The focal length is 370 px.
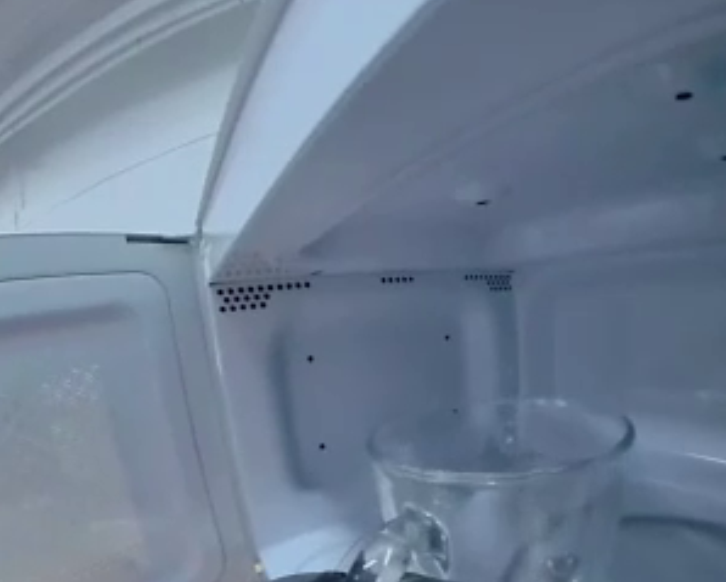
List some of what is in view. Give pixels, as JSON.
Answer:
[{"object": "glass mug", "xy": [522, 490]}]

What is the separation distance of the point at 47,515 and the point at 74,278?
11.7cm

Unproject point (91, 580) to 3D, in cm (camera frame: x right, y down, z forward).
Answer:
(-14.4, 14.0, 12.4)

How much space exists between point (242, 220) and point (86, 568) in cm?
19.0

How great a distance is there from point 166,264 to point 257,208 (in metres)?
0.13

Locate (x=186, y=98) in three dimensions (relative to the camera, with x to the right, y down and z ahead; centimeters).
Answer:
(-100.8, -117.0, 203.1)

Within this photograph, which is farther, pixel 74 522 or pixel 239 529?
pixel 239 529

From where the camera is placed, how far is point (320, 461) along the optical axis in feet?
0.80

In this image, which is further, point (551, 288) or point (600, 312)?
point (551, 288)

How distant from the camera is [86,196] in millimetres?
2157

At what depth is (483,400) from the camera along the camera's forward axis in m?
0.31

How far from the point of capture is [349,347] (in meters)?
0.27

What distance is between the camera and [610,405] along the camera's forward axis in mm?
250

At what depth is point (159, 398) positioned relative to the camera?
0.603 ft

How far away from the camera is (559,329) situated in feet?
0.96

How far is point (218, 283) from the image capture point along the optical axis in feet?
0.69

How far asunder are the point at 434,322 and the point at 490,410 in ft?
0.31

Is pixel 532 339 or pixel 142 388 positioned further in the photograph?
pixel 532 339
